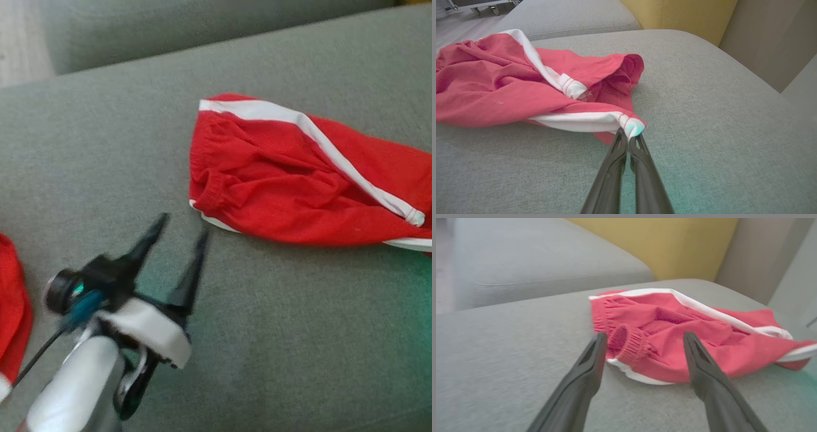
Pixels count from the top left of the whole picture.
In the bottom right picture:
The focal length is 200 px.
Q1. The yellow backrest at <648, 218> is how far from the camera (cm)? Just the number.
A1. 73.1

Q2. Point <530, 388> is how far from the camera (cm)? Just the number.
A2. 18.5

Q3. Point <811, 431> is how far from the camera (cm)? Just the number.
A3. 18.5

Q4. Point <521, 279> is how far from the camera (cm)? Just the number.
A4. 47.1

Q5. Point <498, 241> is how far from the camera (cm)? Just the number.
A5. 60.4

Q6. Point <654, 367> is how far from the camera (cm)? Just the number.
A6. 19.7

